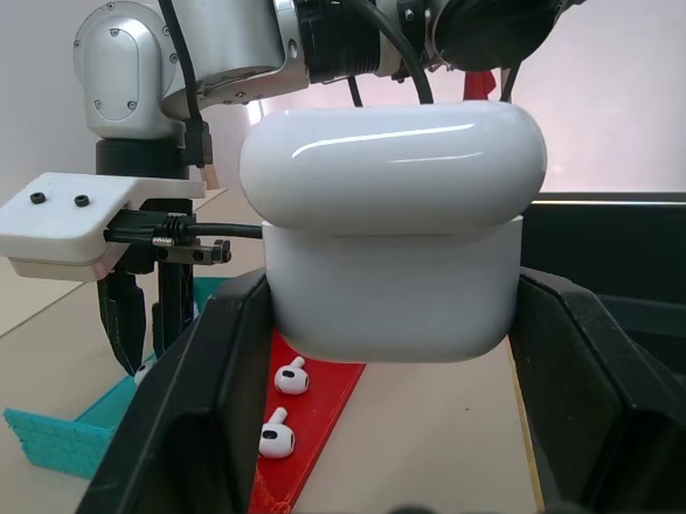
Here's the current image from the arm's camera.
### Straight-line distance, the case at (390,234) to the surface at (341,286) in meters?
0.014 m

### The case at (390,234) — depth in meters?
0.080 m

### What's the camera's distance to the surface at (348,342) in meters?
0.089 m

